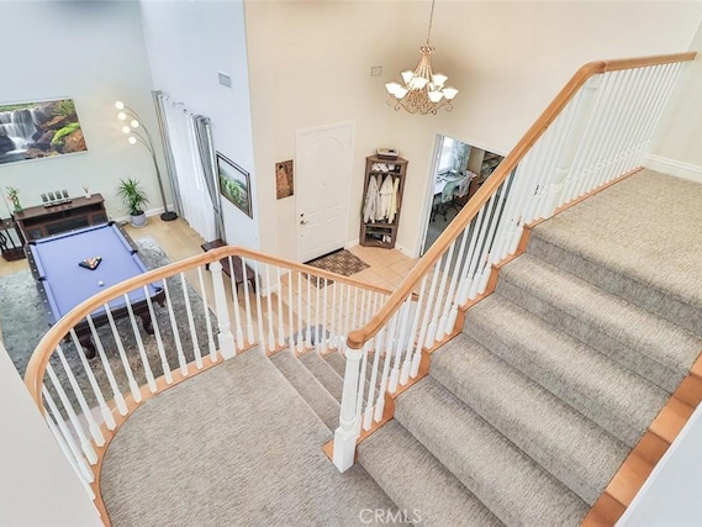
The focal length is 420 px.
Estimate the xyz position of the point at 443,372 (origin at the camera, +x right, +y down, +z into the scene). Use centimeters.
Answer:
(51, 60, 233)

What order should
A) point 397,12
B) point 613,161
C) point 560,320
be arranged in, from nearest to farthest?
point 560,320
point 613,161
point 397,12

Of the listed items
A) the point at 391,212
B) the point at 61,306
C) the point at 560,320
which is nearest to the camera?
the point at 560,320

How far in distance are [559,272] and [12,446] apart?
99.6 inches

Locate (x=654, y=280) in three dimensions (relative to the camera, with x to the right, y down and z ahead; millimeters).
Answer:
(1510, 86, 2139)

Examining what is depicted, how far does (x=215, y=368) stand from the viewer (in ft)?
9.00

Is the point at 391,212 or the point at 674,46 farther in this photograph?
the point at 391,212

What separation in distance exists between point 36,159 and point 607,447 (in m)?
7.44

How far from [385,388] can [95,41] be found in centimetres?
641

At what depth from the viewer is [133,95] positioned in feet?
21.1

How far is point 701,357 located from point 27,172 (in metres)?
7.73

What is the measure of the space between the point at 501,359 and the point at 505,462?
0.53 m

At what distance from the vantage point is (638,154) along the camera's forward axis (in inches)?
133

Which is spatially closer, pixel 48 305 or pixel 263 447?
pixel 263 447

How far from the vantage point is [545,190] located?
2.58 meters

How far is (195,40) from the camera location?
505 cm

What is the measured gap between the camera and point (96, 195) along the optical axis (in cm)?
659

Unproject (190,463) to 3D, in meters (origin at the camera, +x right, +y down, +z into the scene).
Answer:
(-0.85, 1.06, 2.19)

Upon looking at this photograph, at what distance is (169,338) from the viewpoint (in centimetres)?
484

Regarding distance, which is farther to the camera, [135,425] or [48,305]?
[48,305]

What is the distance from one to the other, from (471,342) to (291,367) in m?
1.31

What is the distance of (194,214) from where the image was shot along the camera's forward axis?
22.8 feet

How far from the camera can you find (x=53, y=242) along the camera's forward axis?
17.5ft
